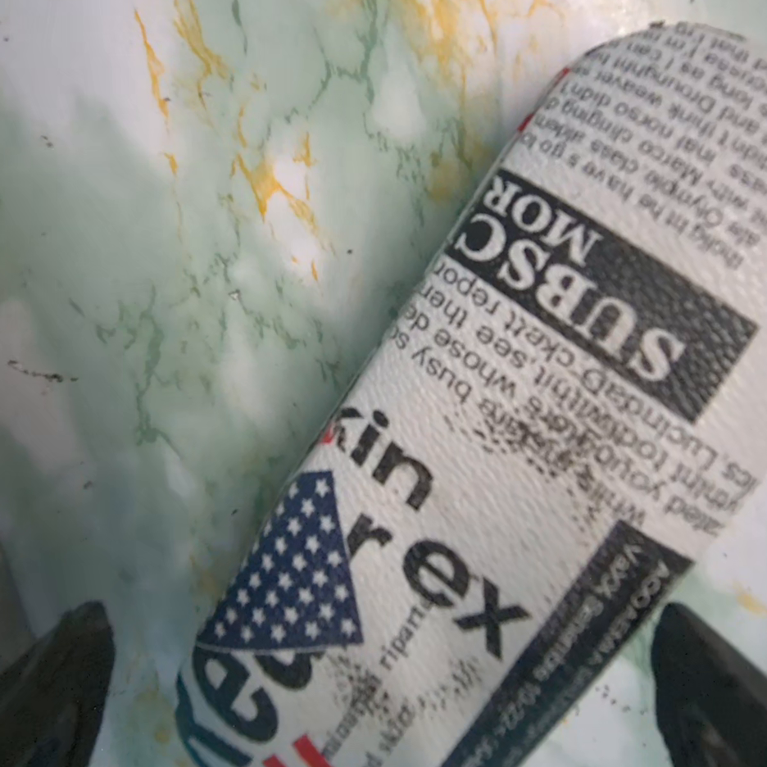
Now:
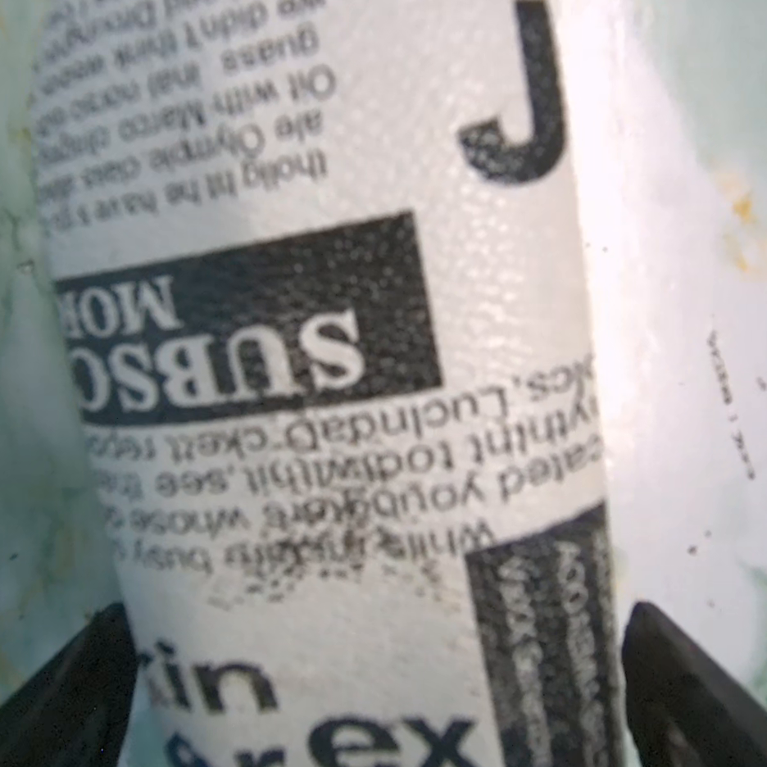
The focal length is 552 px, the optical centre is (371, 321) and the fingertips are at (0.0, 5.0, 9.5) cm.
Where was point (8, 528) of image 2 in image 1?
[230, 490]
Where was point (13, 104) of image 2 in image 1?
[220, 179]
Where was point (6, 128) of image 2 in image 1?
[216, 196]
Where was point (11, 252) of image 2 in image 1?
[224, 285]
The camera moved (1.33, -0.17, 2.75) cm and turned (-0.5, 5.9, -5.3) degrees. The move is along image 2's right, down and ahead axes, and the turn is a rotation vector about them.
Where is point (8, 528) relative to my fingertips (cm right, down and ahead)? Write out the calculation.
In image 1: (230, 490)
Lens distortion: small
With the camera's turn undone = (230, 490) rotated by (0.5, -5.9, 5.3) degrees = (153, 474)
Parallax in x = 153 − 8 = 145 px
Pixels from centre = 153 − 371 = -218 px
Depth = (focal length × move right − pixels from centre × move ahead) / parallax = (552 × 1.33 − (-218) × 2.75) / 145 = (734.16 − (-599.5)) / 145 = 1333.66 / 145 = 9.2 cm
Right of the camera ≈ -6.1 cm
Down from the camera ≈ 3.2 cm
Offset = (right, down, depth) − fingertips = (-6.1, 3.2, 9.2) − (0.0, 5.0, 9.5) = (-6.1, -1.8, -0.3) cm
Between the fingers? no
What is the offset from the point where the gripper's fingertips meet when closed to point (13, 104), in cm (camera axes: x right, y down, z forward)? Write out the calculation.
In image 1: (220, 179)
Lens distortion: small
With the camera's turn undone = (220, 179) rotated by (0.5, -5.9, 5.3) degrees = (171, 153)
Parallax in x = 171 − 13 = 158 px
Pixels from centre = 171 − 371 = -200 px
Depth = (focal length × move right − pixels from centre × move ahead) / parallax = (552 × 1.33 − (-200) × 2.75) / 158 = (734.16 − (-550)) / 158 = 1284.16 / 158 = 8.1 cm
Right of the camera ≈ -5.3 cm
Down from the camera ≈ -3.0 cm
Offset = (right, down, depth) − fingertips = (-5.3, -3.0, 8.1) − (0.0, 5.0, 9.5) = (-5.3, -8.0, -1.4) cm
Between the fingers? no
